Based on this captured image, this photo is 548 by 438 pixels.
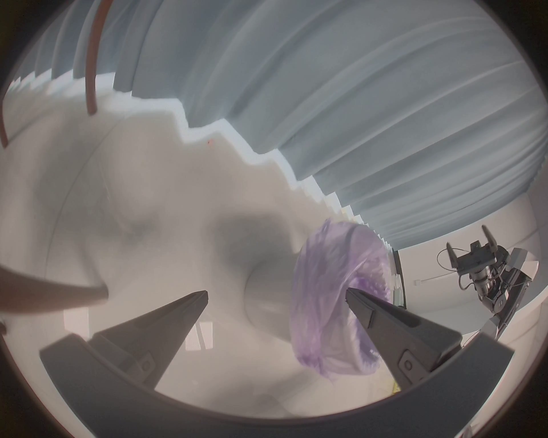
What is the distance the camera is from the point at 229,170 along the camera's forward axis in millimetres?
386

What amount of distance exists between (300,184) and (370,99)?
393mm

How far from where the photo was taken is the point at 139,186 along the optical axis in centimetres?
22.1

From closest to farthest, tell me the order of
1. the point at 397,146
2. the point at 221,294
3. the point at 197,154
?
the point at 221,294 < the point at 197,154 < the point at 397,146

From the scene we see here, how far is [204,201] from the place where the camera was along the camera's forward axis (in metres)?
0.309

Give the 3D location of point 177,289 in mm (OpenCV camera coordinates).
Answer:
(-169, 123, 215)

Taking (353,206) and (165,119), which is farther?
(353,206)

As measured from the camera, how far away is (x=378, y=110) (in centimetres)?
29.9

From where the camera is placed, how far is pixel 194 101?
25.8cm

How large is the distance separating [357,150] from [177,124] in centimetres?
59.0

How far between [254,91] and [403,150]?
0.519 metres

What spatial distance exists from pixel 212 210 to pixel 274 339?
33.7 centimetres

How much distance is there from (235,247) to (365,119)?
0.496 metres

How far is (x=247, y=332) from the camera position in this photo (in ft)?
0.864

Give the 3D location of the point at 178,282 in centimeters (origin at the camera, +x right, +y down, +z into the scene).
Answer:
(-16.9, 11.0, 22.1)

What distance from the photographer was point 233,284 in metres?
0.289

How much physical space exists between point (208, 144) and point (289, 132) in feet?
0.789

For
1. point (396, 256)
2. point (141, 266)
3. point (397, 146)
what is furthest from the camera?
point (396, 256)

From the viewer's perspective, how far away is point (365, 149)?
1.486ft

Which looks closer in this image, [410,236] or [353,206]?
[353,206]

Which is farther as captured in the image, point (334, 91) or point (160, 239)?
point (334, 91)

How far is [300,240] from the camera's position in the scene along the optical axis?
0.477m

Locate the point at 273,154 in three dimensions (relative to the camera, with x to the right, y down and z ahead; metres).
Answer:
(-0.003, -0.249, 0.537)
